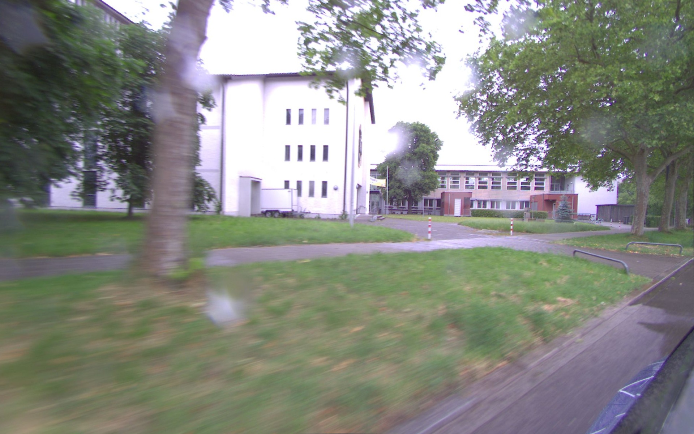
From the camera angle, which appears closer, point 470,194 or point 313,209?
point 313,209

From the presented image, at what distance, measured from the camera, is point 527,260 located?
9489 millimetres

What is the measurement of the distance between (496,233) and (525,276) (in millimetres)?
14375

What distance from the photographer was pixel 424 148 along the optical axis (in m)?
53.5

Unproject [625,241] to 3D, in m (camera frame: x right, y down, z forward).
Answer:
(13.54, 1.32, 17.15)

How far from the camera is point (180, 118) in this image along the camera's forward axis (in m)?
4.46

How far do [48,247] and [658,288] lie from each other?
495 inches

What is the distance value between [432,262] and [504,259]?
7.73 ft

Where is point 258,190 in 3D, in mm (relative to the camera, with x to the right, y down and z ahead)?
(-6756, -1712, 29071)

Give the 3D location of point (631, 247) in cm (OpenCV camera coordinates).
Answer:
(1171, 135, 1453)

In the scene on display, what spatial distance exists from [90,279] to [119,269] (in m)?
0.36

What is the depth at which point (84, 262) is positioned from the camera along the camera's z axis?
6519 millimetres

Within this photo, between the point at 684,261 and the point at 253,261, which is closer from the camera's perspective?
the point at 253,261

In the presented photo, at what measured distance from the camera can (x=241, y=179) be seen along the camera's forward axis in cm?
2713

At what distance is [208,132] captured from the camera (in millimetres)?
25697

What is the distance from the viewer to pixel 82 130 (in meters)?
11.4

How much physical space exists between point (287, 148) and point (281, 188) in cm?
399

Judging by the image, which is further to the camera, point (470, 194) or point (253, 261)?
point (470, 194)

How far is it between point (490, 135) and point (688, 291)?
59.8 ft

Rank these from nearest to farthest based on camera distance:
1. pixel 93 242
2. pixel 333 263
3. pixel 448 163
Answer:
pixel 333 263
pixel 93 242
pixel 448 163

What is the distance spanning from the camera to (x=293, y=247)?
988 centimetres

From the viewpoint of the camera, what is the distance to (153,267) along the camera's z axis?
436cm

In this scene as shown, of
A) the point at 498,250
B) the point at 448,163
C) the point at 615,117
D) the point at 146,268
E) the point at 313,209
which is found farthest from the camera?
the point at 448,163
